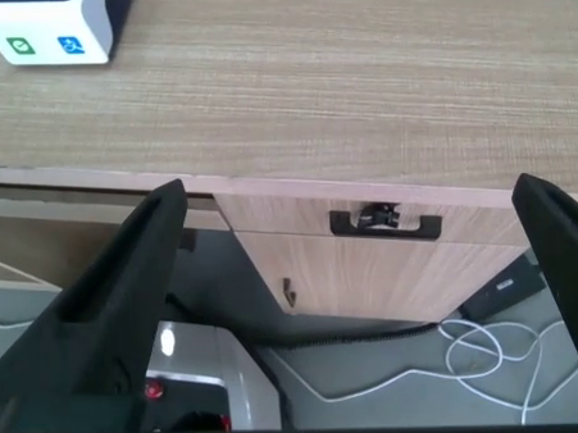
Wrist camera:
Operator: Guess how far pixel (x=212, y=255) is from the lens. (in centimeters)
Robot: About 105.1 cm
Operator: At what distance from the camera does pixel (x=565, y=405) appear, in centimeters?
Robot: About 88.5 cm
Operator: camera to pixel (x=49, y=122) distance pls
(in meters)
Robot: About 0.377 m
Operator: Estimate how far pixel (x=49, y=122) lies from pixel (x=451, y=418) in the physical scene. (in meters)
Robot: About 0.964 m
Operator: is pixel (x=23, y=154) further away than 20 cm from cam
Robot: Yep
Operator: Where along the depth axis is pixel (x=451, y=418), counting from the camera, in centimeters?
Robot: About 92.9 cm
